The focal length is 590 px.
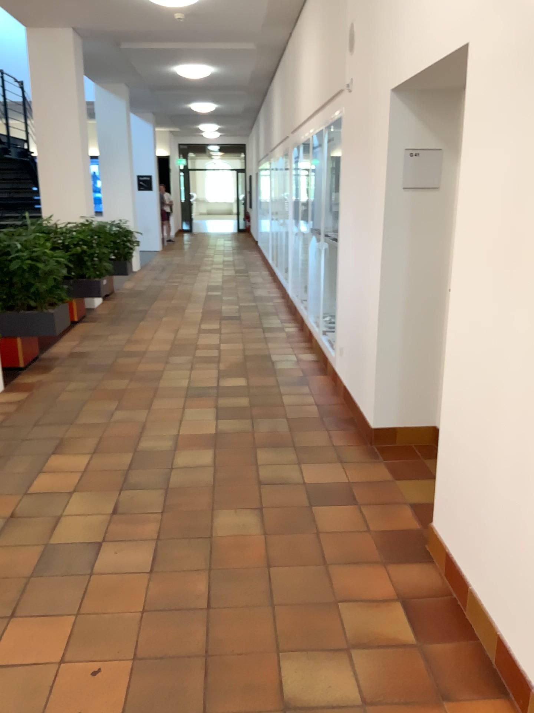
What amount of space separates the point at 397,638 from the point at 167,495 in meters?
1.46

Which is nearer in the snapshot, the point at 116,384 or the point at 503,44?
the point at 503,44

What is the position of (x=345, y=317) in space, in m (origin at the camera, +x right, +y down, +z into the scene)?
(0.59, -0.23, 4.46)

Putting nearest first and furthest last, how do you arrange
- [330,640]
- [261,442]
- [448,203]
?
[330,640] < [448,203] < [261,442]

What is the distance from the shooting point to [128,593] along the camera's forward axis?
7.91 feet

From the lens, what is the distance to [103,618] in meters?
2.27

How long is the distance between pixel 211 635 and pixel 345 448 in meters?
1.79

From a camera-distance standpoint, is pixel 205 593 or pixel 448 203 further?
pixel 448 203

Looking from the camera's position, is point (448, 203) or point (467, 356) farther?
point (448, 203)

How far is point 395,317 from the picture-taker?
3.61 metres

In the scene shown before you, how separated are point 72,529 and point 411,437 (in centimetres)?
216

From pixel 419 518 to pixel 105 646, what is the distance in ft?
5.18

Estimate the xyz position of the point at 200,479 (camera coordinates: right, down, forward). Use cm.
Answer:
(-37, 74, 338)

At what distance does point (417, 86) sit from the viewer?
10.3 ft

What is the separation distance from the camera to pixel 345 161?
4.38 metres

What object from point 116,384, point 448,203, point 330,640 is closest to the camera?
point 330,640

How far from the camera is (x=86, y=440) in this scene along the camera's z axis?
3.88 meters

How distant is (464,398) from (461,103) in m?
1.88

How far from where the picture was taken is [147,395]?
186 inches

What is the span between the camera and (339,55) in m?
4.82

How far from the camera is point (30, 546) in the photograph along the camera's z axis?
272 centimetres

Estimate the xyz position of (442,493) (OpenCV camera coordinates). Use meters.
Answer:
(0.76, 0.62, 2.55)

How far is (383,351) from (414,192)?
0.95m
